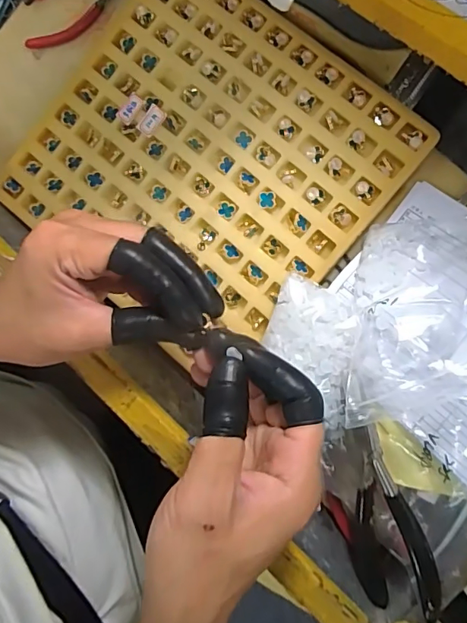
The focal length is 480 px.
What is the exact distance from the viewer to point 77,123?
1.238 feet

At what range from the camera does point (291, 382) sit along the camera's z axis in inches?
10.10

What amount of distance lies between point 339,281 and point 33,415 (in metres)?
0.268

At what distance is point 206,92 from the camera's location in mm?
353

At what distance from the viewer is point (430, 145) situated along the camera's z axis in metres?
0.316

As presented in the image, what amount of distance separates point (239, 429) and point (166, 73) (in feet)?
0.915

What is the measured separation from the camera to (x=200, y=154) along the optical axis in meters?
0.360

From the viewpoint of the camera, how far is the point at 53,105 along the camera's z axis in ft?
1.254

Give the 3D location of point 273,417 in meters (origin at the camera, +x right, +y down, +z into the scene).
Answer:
(0.025, 0.054, 0.280)

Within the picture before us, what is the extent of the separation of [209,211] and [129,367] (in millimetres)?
128

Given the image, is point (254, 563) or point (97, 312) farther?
point (97, 312)

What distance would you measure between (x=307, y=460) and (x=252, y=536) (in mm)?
41

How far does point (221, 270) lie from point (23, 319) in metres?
0.150

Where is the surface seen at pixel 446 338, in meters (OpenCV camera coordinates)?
(0.146, 0.013, 0.320)

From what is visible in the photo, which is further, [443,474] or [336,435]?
[336,435]

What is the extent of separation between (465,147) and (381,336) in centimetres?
16.1

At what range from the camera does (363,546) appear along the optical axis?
38.1 cm

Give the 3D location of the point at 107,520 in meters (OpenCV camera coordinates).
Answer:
(-0.094, 0.152, 0.414)

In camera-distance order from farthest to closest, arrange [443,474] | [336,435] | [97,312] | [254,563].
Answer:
[336,435] > [443,474] > [97,312] > [254,563]

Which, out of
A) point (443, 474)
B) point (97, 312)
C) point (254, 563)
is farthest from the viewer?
point (443, 474)

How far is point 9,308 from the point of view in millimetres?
267

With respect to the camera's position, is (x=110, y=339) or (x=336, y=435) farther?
(x=336, y=435)

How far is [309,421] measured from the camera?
0.257 m
